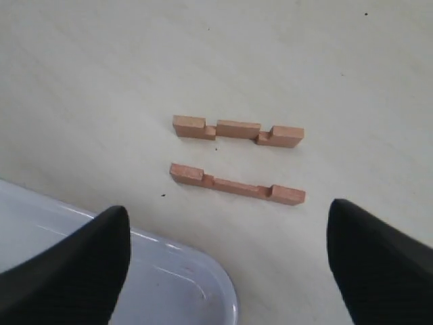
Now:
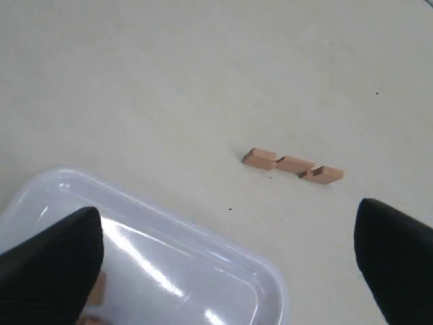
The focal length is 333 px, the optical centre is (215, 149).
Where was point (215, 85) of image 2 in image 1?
[139, 41]
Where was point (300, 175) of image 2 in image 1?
[254, 141]
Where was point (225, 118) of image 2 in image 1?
[154, 81]
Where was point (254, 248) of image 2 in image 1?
[194, 240]
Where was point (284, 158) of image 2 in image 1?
[217, 122]
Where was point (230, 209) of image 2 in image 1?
[163, 195]
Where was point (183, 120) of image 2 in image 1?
[99, 92]
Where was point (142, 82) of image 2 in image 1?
[47, 53]
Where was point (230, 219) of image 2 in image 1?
[162, 207]
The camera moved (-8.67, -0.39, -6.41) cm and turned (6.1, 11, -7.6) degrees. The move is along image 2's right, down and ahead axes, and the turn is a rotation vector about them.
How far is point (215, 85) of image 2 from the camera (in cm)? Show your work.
Same point in image 1: (139, 41)
Lens distortion: small
With the camera's turn undone = (139, 41) rotated by (-6.1, -11, 7.6) degrees = (85, 60)
Disparity in x = 85 - 215 = -130 px
Pixels from centre = 85 - 215 = -130 px
Depth = (focal length * move right - pixels from centre * move ahead) / disparity = (333 * (-8.67) - (-130) * (-6.41)) / (-130) = (-2887.11 - 833.3) / (-130) = -3720.41 / (-130) = 28.6 cm
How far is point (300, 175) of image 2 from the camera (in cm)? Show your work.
Same point in image 1: (254, 141)
Lens distortion: small
With the camera's turn undone = (254, 141) rotated by (-6.1, -11, 7.6) degrees = (188, 177)
Disparity in x = 188 - 300 = -112 px
Pixels from centre = 188 - 215 = -27 px
Depth = (focal length * move right - pixels from centre * move ahead) / disparity = (333 * (-8.67) - (-27) * (-6.41)) / (-112) = (-2887.11 - 173.07) / (-112) = -3060.18 / (-112) = 27.3 cm
